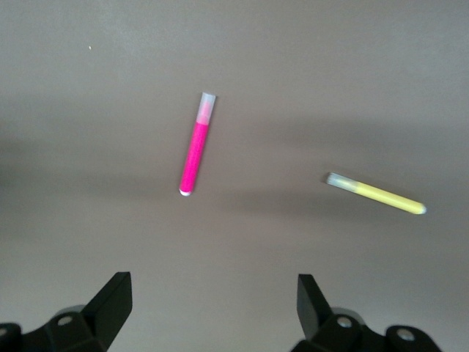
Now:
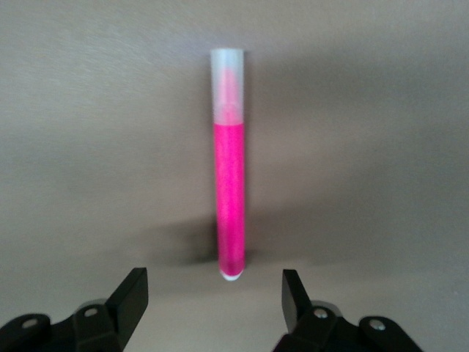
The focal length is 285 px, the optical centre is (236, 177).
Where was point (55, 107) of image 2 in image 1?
[130, 94]
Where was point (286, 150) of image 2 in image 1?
[223, 141]
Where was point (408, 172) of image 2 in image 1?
[273, 166]
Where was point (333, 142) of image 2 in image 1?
[244, 144]
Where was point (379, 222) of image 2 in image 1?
[257, 186]
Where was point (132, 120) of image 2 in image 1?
[161, 109]
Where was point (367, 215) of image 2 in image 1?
[252, 181]
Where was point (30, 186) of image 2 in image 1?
[104, 125]
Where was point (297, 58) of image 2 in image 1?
[236, 105]
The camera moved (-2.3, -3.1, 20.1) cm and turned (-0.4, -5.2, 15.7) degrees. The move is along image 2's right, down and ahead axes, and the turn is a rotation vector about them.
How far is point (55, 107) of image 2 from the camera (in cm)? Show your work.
In image 1: (130, 94)
Lens distortion: small
Corrected for the turn = (130, 94) rotated by (0.4, 5.2, -15.7) degrees = (140, 122)
Shift in x = 140 - 55 = 85 px
Pixels from centre = 140 - 236 = -96 px
Depth = (focal length * move right - pixels from centre * move ahead) / shift = (285 * (-2.3) - (-96) * 20.1) / 85 = (-655.5 - (-1929.6)) / 85 = 1274.1 / 85 = 15.0 cm
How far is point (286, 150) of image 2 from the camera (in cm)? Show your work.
In image 1: (223, 141)
Lens distortion: small
Corrected for the turn = (223, 141) rotated by (0.4, 5.2, -15.7) degrees = (239, 140)
Shift in x = 239 - 286 = -47 px
Pixels from centre = 239 - 236 = 3 px
Depth = (focal length * move right - pixels from centre * move ahead) / shift = (285 * (-2.3) - 3 * 20.1) / (-47) = (-655.5 - 60.3) / (-47) = -715.8 / (-47) = 15.2 cm
